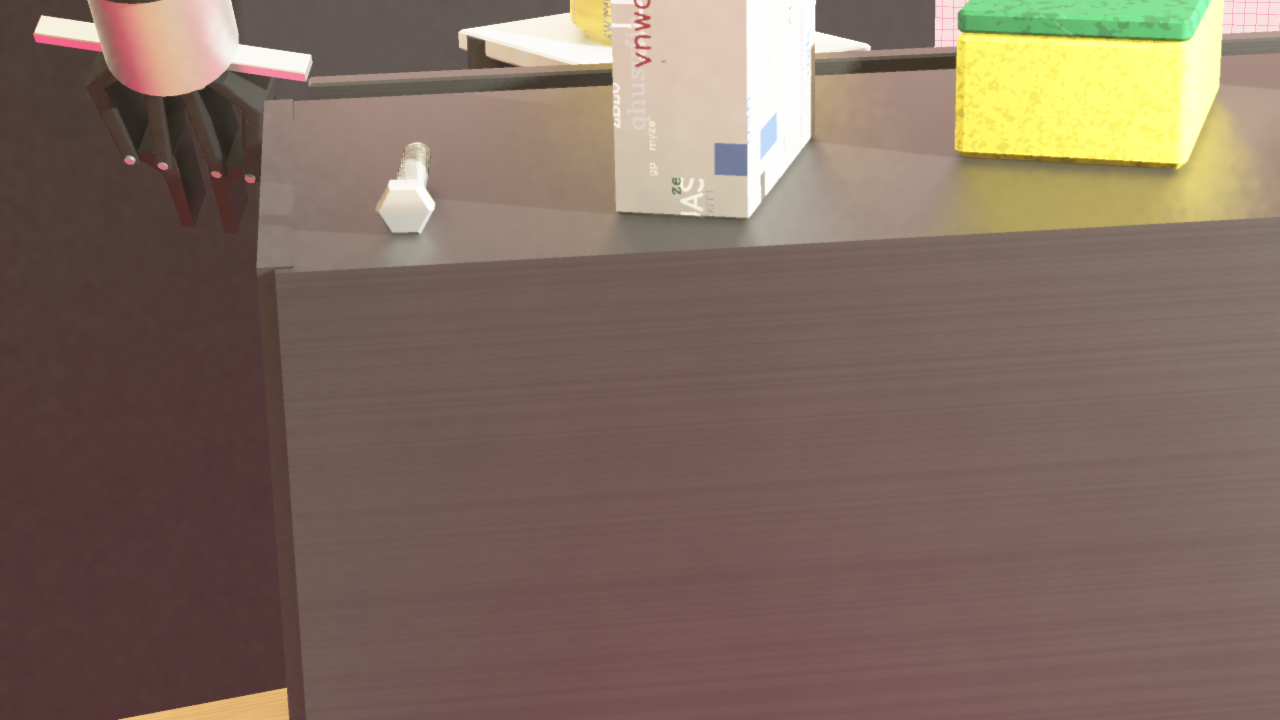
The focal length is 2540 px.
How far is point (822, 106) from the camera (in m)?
0.747
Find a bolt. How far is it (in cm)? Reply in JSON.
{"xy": [408, 194], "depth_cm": 62.3}
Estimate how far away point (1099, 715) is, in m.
0.664
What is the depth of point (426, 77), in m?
0.845
